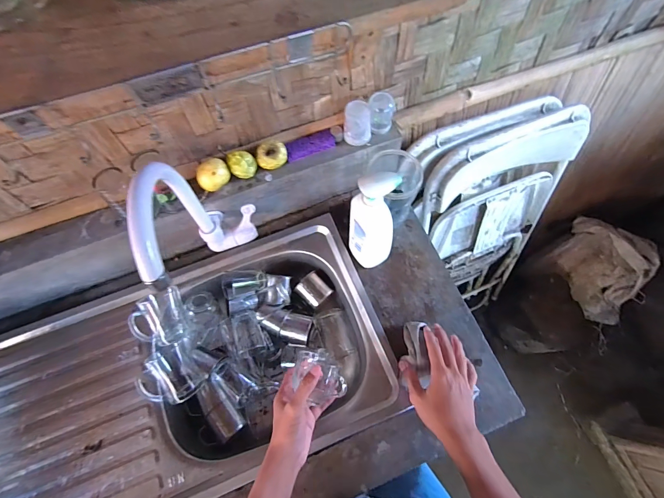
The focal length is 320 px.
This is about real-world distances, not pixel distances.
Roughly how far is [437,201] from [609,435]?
1201 millimetres

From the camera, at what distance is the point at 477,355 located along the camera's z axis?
0.579 metres

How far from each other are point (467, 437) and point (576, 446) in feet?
4.103

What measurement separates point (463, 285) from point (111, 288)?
4.254 feet

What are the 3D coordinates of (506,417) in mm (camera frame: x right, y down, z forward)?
(296, 285, 541)

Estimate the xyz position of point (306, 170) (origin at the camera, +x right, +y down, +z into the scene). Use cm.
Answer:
(-4.8, -15.1, 61.2)

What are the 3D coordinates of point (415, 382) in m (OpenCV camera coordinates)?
(0.131, 0.209, 0.503)

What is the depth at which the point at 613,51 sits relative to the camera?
0.762m

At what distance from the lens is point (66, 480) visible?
1.705ft

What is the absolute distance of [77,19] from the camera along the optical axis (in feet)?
0.961

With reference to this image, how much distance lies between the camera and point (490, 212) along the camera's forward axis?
33.68 inches

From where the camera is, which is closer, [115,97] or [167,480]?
[115,97]

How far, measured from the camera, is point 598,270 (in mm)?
1299

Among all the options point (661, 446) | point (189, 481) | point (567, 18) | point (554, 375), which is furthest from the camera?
point (554, 375)

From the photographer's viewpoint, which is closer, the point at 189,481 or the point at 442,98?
the point at 189,481

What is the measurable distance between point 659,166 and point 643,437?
41.36 inches

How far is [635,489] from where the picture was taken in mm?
1151

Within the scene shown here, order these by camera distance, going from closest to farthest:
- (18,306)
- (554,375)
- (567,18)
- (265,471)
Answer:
(265,471) < (18,306) < (567,18) < (554,375)

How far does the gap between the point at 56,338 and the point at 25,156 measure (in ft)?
1.269

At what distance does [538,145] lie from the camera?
0.750m

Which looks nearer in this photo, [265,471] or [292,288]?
[265,471]

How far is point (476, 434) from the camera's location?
43.6 centimetres

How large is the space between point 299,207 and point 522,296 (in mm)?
1036
